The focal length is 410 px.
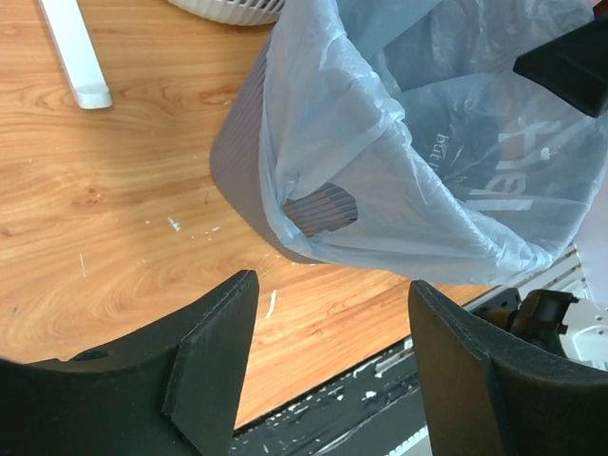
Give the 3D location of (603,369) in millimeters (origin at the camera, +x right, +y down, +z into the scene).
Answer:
(354, 167, 453)

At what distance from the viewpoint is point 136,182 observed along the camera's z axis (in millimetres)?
435

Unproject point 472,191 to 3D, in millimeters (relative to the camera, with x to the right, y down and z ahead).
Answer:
(147, -32, 348)

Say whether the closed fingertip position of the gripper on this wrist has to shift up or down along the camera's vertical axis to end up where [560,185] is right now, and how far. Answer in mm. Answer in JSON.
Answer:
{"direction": "up", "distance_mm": 52}

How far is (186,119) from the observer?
46.9cm

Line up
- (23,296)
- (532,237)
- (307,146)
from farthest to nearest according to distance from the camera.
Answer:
(23,296), (532,237), (307,146)

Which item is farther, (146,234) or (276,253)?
(276,253)

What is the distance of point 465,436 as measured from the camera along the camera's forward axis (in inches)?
3.13

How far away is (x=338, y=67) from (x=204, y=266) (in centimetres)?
29.9

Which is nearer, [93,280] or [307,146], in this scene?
[307,146]

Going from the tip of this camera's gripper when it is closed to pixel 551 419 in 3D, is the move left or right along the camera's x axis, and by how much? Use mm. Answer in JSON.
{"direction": "right", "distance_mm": 21}

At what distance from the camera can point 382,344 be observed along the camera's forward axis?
1.761 ft

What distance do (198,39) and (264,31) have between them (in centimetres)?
8.9

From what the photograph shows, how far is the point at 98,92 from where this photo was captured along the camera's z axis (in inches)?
16.24

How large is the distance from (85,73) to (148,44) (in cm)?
8.5

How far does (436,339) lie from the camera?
10.3cm

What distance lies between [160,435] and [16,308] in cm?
38.3

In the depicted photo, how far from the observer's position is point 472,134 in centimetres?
35.3

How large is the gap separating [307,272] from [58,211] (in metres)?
0.266

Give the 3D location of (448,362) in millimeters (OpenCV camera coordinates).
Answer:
(34, 31, 92)

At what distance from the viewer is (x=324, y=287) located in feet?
1.680

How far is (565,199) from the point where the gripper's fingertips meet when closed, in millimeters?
237

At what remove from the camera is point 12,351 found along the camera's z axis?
1.213 ft

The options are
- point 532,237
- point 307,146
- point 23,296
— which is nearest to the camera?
point 307,146

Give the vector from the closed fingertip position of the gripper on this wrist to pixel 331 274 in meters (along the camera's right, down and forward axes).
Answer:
(0.025, 0.038, 0.370)

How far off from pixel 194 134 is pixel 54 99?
133mm

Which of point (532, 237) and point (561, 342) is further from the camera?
point (561, 342)
